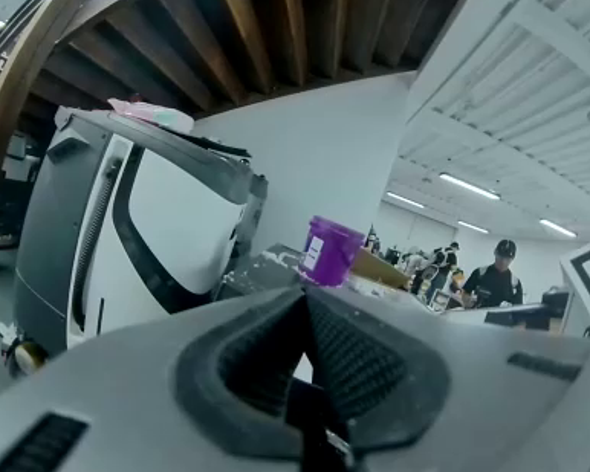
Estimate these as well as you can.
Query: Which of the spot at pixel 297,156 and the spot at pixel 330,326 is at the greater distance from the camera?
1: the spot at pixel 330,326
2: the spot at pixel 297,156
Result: 2
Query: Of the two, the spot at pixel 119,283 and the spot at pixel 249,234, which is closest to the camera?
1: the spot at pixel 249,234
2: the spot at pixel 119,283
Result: 2
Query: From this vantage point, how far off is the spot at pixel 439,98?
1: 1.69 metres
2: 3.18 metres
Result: 1
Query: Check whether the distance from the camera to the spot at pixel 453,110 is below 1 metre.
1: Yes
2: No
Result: 2
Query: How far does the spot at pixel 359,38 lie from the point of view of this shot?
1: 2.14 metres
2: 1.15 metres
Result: 2
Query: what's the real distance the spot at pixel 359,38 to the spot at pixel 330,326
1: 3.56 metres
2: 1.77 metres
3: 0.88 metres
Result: 2
